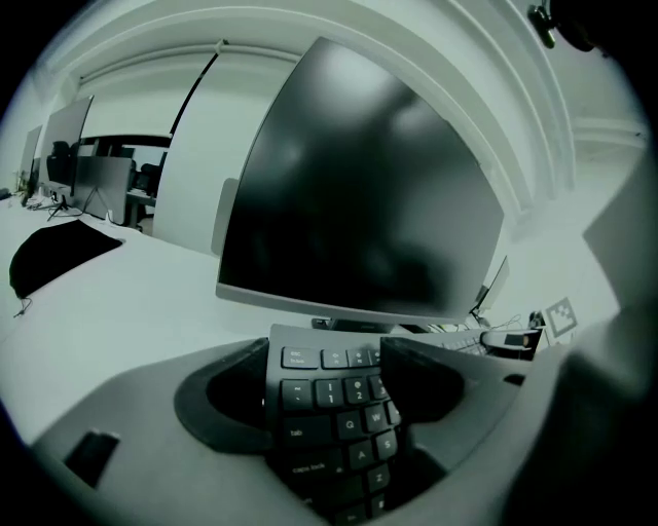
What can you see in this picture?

A fisheye view shows a dark keyboard between your gripper's fingers, with a large dark monitor behind it on a white desk and more monitors in the background.

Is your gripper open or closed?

It looks open.

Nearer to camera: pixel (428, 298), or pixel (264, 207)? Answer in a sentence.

Of pixel (264, 207) and pixel (428, 298), the one nearer the lens is pixel (264, 207).

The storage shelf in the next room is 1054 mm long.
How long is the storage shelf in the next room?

The storage shelf in the next room is 1054 mm long.

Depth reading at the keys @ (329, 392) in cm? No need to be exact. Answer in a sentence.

The depth of the keys @ (329, 392) is 7 cm.

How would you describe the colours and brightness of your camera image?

The image has a muted greenish-grey tint, with bright white surfaces and very dark corners.

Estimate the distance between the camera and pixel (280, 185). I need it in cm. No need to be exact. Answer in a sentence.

The distance from the camera to pixel (280, 185) comes out to 13 cm.

